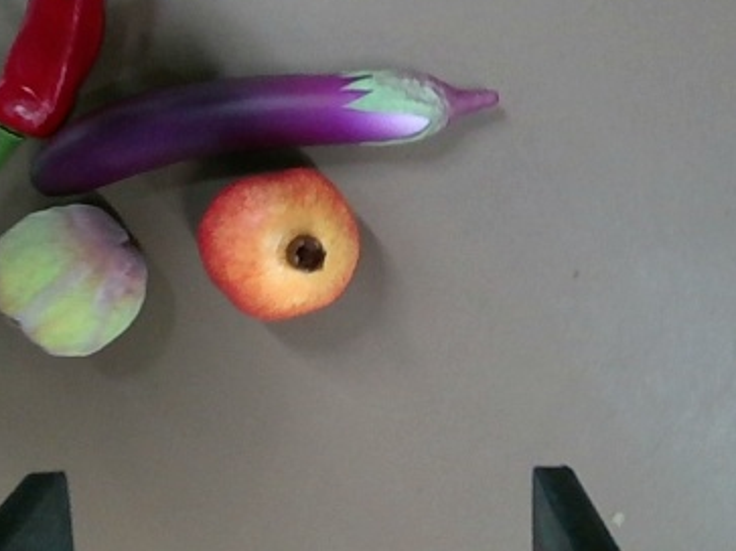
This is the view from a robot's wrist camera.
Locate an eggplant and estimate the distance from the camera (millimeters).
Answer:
<228, 116>, 386 mm
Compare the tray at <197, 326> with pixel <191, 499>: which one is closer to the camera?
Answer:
I can't see the tray here.
